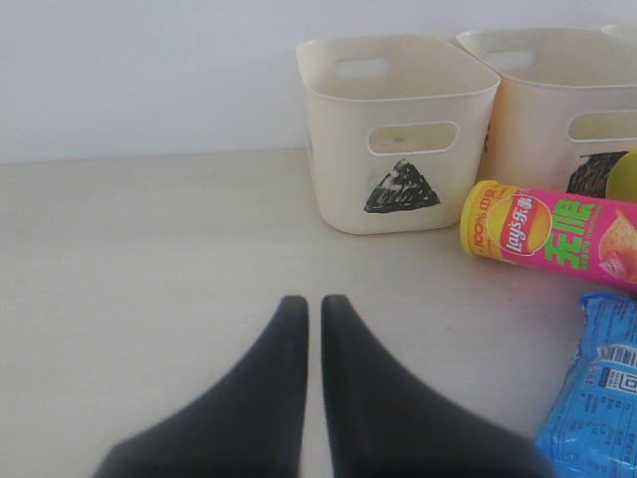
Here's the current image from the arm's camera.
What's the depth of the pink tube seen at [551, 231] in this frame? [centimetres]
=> The depth is 34.6 centimetres.
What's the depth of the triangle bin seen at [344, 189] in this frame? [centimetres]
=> The depth is 46.2 centimetres.
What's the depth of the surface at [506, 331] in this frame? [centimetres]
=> The depth is 37.5 centimetres.
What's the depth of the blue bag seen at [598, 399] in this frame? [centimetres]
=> The depth is 25.3 centimetres.
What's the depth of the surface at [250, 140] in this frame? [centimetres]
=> The depth is 68.4 centimetres.
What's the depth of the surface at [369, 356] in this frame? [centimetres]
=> The depth is 8.6 centimetres.
